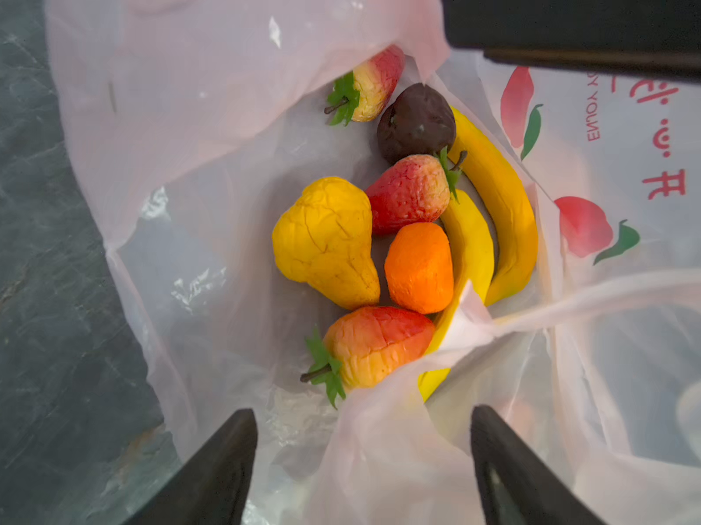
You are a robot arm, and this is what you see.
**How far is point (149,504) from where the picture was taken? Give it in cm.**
About 6 cm.

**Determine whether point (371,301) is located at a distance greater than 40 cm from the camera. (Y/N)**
N.

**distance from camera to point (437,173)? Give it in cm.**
About 21 cm.

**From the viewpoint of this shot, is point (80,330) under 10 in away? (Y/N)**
Y.

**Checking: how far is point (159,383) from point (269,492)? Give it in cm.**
About 9 cm.

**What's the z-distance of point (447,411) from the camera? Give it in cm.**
About 22 cm.

